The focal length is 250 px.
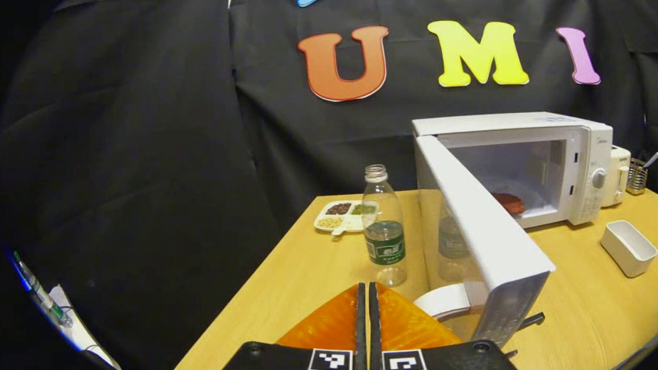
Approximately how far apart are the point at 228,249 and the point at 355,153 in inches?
22.30

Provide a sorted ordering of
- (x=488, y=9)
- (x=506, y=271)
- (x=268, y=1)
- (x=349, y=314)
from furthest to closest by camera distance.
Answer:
(x=268, y=1)
(x=488, y=9)
(x=349, y=314)
(x=506, y=271)

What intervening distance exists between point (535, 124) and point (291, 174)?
2.488 ft

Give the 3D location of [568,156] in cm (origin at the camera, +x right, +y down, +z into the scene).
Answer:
(43.9, -5.6, 29.8)

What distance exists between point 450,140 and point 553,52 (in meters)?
0.80

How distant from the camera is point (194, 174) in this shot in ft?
2.21

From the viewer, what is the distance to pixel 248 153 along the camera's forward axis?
822mm

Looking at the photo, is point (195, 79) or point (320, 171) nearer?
point (195, 79)

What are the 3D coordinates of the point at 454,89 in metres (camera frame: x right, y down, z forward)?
(0.405, -0.363, 0.688)

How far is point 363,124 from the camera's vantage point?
2.573 ft

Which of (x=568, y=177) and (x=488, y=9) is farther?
(x=488, y=9)

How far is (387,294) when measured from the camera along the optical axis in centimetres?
12.4

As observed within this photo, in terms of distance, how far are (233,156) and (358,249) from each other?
535 millimetres

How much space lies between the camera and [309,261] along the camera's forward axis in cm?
48.3

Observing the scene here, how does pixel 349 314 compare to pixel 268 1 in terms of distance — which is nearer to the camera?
pixel 349 314

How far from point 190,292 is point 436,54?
1.19m

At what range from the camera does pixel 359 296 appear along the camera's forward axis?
0.407 ft

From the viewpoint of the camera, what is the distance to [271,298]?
0.38 metres

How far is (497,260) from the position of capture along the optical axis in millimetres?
91

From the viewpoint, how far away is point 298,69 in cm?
75.3

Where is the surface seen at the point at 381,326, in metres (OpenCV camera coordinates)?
(0.020, 0.072, 0.093)

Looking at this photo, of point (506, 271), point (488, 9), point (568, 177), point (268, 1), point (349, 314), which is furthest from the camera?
point (268, 1)

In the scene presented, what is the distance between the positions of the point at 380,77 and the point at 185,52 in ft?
2.13
